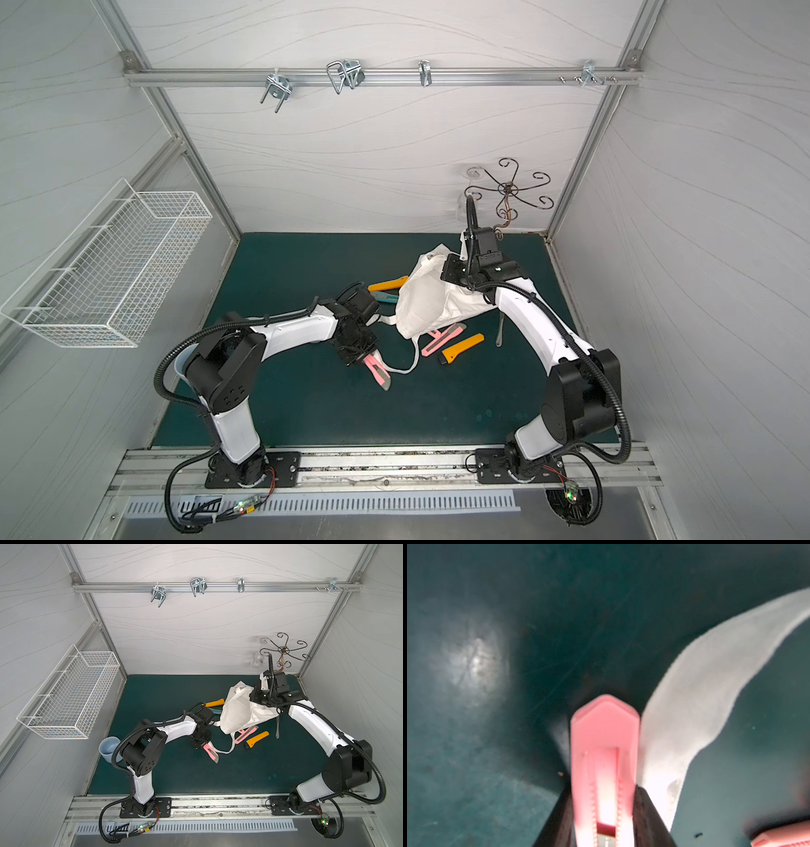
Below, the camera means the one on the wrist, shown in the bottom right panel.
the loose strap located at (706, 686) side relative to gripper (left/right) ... right
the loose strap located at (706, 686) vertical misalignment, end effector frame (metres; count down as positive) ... -0.053
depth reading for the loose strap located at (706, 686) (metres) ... 0.078
